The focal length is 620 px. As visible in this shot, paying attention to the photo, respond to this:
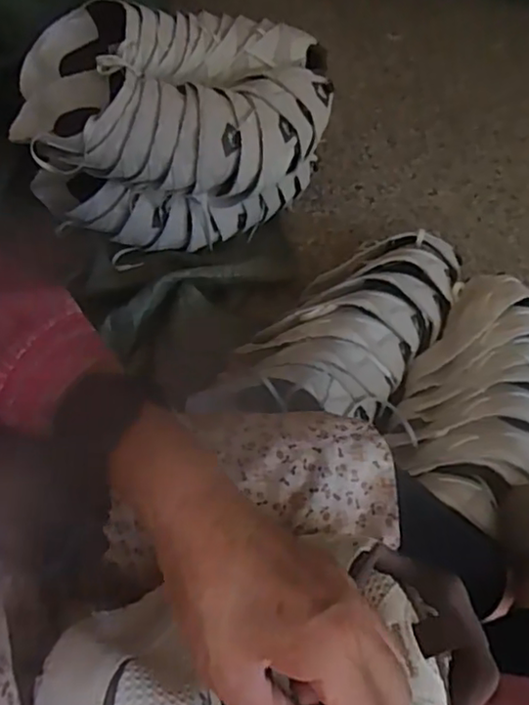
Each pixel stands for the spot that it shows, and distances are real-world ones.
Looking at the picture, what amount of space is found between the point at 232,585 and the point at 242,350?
597mm

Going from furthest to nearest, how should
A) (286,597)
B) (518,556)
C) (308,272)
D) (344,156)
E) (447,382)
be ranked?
(344,156) > (308,272) > (447,382) > (518,556) > (286,597)

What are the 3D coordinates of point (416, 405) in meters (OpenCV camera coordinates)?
(0.187, 0.062, 0.807)

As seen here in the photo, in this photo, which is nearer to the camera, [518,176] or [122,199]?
[122,199]

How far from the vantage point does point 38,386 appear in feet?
1.033

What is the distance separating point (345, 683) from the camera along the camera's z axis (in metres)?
0.276

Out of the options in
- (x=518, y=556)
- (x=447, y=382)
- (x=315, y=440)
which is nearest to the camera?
(x=315, y=440)

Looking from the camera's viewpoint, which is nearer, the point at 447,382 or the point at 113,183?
the point at 447,382

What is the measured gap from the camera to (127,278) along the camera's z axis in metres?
0.942

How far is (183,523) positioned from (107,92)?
2.488ft

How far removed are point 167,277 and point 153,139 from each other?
0.204 metres

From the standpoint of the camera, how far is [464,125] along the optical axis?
3.977 ft

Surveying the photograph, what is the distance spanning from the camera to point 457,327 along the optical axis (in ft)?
2.776

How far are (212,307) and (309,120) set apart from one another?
1.024 ft

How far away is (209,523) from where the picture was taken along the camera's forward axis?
0.285 meters

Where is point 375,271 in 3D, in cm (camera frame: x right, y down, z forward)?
(15.5, -11.5, 87.5)

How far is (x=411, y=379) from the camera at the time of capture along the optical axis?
83.3cm

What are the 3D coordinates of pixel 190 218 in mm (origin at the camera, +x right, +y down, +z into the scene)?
(-114, -207, 933)

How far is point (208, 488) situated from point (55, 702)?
0.412 ft

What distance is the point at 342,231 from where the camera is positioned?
1.053 metres

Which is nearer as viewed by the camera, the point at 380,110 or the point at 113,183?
the point at 113,183

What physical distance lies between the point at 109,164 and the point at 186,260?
7.98 inches

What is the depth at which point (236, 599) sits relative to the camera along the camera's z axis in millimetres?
277
